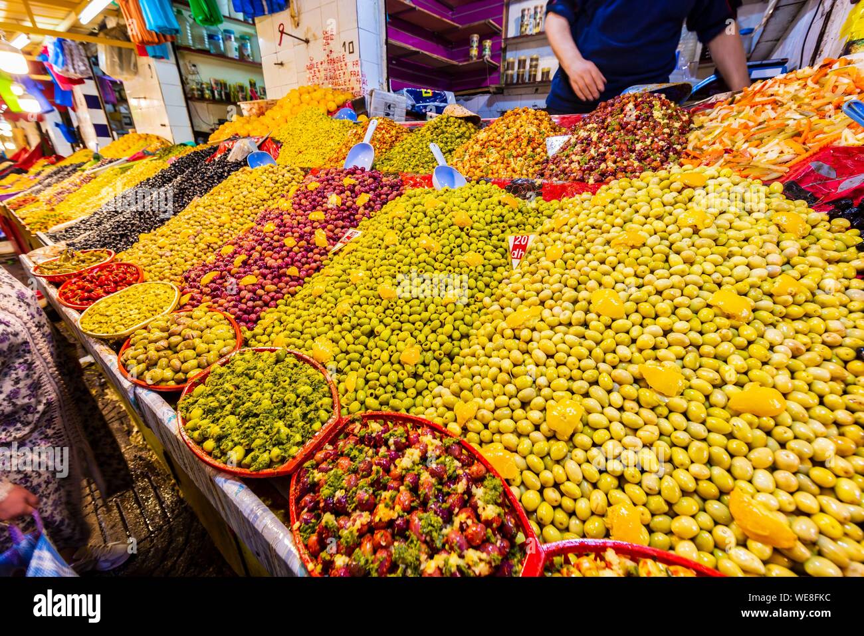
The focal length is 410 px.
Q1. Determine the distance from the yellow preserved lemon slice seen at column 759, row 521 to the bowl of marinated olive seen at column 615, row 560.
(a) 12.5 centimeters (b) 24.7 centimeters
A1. (a) 12.5 centimeters

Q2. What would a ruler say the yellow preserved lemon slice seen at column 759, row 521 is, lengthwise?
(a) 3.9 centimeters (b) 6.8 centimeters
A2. (b) 6.8 centimeters

